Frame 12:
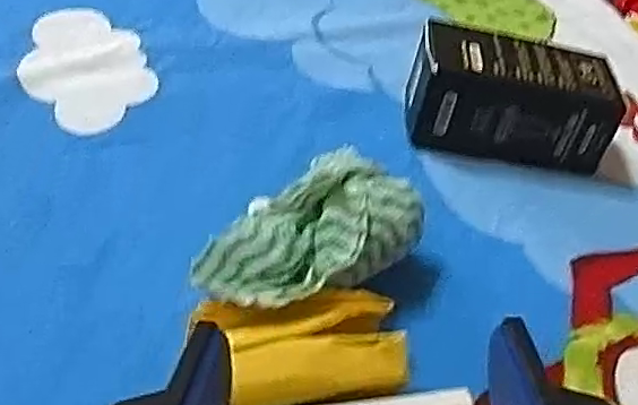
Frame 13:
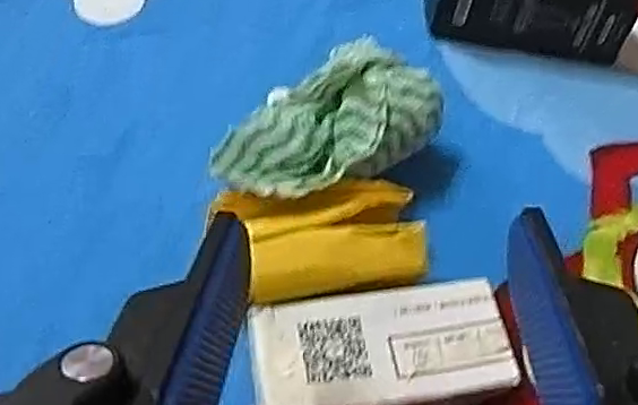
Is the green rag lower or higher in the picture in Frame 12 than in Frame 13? Lower
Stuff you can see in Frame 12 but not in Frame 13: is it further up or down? Up
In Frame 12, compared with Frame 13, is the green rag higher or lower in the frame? Lower
